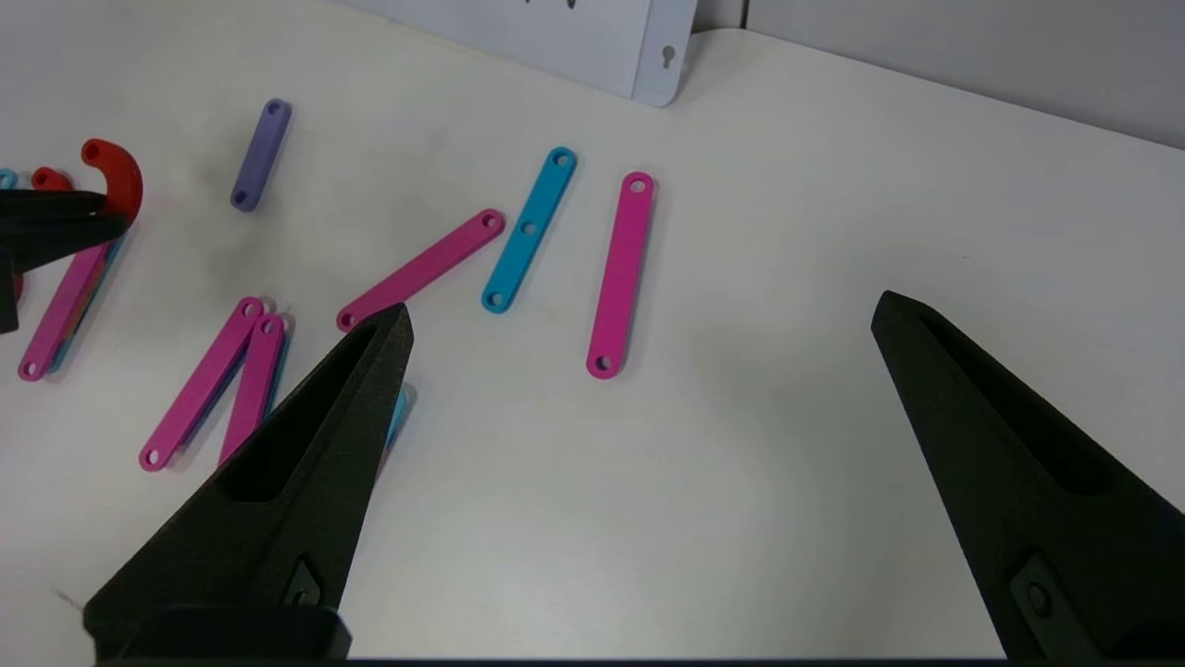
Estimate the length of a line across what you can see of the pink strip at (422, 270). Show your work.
True span ≈ 13.1 cm
Opposite edges: (340, 328), (502, 214)
Span in pixels = sqrt((502 - 340)^2 + (328 - 214)^2) = 198 px
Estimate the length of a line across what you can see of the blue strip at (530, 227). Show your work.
True span ≈ 12.0 cm
Opposite edges: (491, 311), (568, 148)
Span in pixels = sqrt((568 - 491)^2 + (311 - 148)^2) = 180 px
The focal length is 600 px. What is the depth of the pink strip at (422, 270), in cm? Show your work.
Depth = focal length * true span / span in pixels = 600 * 13.1 / 198 = 39.7 cm
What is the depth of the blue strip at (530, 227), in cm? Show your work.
Depth = focal length * true span / span in pixels = 600 * 12.0 / 180 = 40.0 cm
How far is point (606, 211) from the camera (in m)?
0.392
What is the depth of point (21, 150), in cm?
48.3
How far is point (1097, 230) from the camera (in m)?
0.342
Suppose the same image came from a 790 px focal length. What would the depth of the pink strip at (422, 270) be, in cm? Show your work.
Depth = focal length * true span / span in pixels = 790 * 13.1 / 198 = 52.3 cm
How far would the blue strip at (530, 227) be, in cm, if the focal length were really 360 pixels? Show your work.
Depth = focal length * true span / span in pixels = 360 * 12.0 / 180 = 24.0 cm
